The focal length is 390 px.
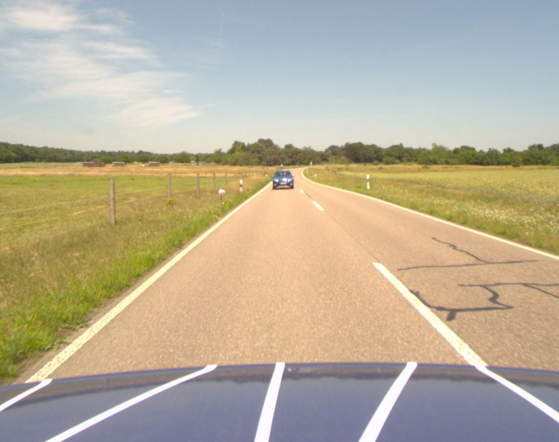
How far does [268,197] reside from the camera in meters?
23.1

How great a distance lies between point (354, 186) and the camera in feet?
97.1

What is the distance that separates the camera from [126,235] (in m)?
9.18

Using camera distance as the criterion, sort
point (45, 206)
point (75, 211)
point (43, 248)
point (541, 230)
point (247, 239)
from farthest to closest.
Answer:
point (45, 206), point (75, 211), point (541, 230), point (247, 239), point (43, 248)

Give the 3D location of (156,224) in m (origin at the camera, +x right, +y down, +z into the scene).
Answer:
(-3.46, 0.06, 11.06)

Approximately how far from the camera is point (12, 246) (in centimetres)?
866

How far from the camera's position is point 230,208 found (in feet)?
52.0

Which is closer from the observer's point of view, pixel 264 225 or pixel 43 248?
pixel 43 248

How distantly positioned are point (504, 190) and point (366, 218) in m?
12.7

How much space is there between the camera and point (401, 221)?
476 inches

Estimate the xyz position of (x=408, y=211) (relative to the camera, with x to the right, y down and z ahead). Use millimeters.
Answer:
(4801, -394, 14506)

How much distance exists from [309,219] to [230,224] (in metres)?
2.49

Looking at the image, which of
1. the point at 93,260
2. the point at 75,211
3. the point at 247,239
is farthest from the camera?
the point at 75,211

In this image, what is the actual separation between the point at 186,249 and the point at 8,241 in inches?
176

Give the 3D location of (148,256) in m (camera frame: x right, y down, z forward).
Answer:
(-2.29, 0.60, 6.99)

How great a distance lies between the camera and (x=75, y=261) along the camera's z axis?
7.06 meters

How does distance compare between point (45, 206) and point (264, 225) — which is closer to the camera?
point (264, 225)

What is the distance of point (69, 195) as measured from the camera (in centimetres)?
2245

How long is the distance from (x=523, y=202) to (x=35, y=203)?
2235 cm

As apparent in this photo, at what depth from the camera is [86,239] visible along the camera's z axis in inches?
338

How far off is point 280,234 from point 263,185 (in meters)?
27.1

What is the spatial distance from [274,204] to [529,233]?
10.6 meters
